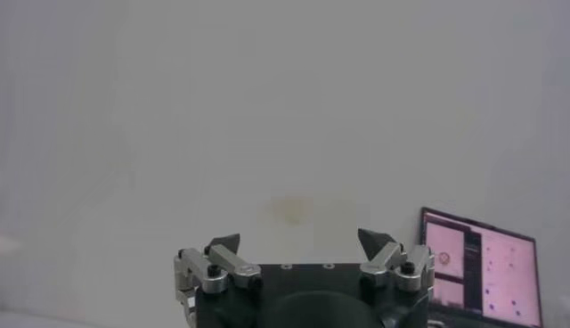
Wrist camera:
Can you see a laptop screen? Yes
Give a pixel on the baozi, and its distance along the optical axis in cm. I don't see the baozi anywhere in the frame.
